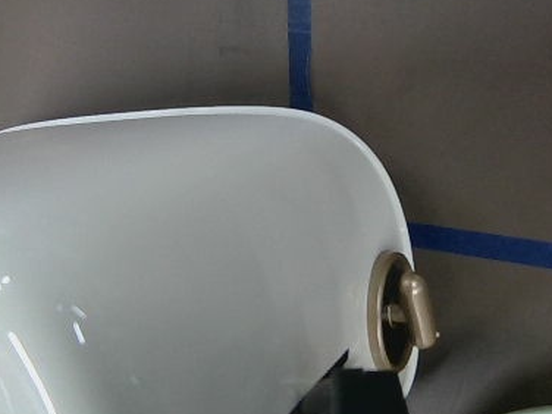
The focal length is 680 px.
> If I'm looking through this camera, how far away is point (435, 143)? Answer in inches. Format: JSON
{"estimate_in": 9.7}
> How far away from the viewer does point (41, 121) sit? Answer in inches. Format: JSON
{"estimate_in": 13.3}
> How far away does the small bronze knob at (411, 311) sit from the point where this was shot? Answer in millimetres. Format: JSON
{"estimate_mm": 217}
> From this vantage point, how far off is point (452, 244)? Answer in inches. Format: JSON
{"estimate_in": 10.0}
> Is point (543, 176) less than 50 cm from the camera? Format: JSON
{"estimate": true}
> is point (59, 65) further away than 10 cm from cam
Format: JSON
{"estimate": true}
